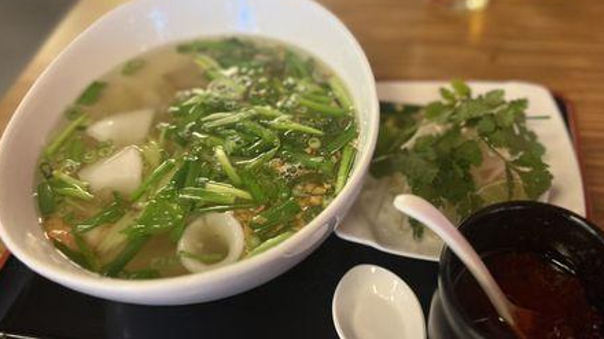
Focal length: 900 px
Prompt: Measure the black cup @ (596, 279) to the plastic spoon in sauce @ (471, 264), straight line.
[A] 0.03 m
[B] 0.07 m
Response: [B]

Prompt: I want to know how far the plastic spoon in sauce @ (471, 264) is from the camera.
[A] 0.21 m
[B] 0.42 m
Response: [B]

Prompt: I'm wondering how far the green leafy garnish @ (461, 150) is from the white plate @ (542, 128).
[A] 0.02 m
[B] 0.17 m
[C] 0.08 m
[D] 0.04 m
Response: [C]

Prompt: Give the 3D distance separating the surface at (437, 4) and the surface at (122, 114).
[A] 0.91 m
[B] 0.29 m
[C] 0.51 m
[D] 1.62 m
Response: [B]

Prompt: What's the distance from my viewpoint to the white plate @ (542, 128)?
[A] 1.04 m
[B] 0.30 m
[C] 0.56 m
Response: [C]

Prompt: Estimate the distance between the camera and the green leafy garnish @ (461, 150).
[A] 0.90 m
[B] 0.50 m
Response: [B]

